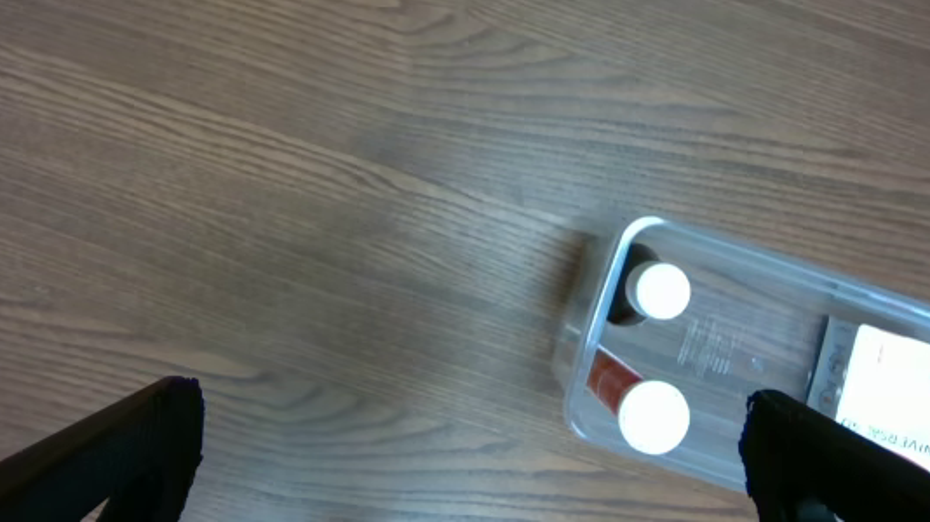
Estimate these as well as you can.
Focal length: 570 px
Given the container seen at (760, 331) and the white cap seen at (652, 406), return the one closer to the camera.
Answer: the white cap
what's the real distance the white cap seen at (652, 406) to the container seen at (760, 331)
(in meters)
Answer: 0.199 m
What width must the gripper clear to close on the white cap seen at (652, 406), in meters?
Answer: 0.033 m
